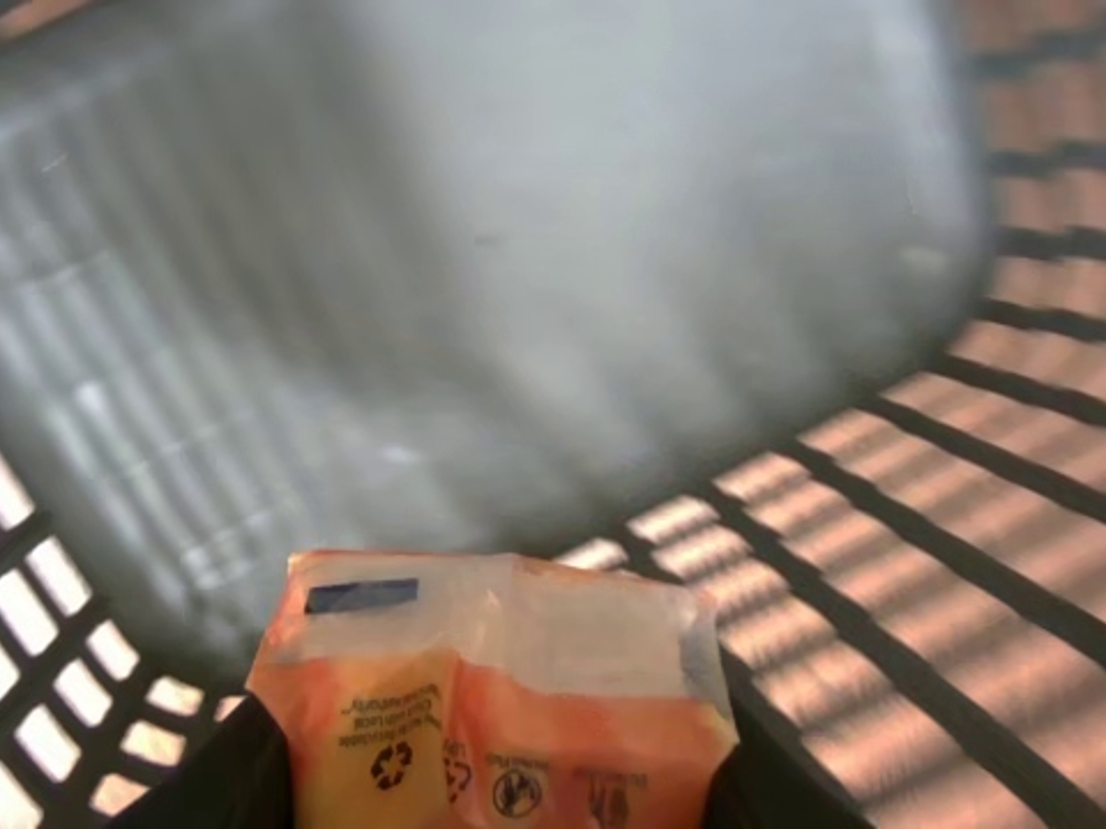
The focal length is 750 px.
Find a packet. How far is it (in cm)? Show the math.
Pixel: (487, 689)
Endpoints: (250, 689), (722, 689)
Size in the image = 722 - 250 = 472 px
True size ≈ 4.8 cm
Depth = focal length * true size / size in the image = 750 * 4.8 / 472 = 7.6 cm
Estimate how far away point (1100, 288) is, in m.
0.242
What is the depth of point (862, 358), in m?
0.289
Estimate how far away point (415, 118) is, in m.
0.255
